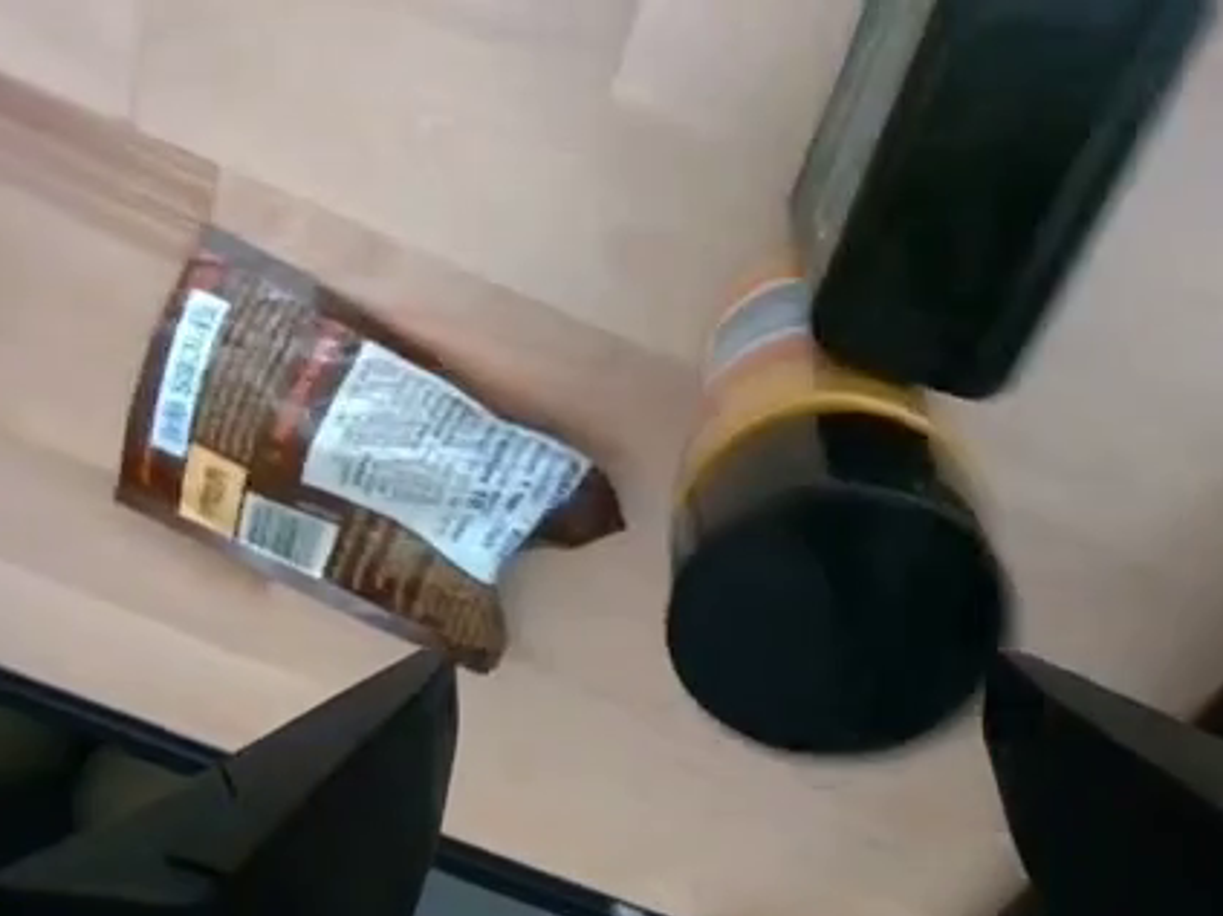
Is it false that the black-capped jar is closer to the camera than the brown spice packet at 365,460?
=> no
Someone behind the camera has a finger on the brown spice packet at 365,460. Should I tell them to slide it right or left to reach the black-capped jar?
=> right
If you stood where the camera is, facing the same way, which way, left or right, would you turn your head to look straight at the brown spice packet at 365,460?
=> left
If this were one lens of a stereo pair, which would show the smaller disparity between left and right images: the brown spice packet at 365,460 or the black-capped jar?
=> the brown spice packet
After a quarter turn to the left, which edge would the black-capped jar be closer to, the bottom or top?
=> top
